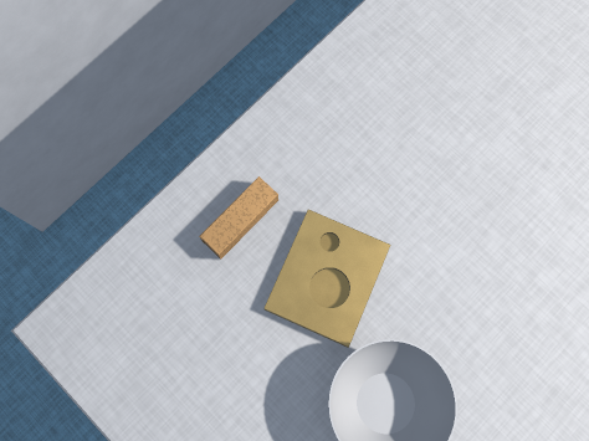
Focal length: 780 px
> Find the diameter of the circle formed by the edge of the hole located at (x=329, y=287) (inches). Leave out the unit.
1.3
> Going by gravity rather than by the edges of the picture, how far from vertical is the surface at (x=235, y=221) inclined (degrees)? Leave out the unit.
90
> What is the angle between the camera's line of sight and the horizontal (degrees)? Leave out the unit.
79
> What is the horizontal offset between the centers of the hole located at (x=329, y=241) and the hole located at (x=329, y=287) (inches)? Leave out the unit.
1.5
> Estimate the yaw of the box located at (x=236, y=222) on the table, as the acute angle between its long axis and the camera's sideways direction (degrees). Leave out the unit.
47
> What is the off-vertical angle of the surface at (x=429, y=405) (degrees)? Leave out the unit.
33
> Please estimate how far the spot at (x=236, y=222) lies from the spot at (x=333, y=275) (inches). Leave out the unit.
3.7
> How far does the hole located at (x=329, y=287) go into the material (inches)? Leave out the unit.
0.3
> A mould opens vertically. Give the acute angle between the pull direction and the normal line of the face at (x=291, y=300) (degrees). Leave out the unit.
0
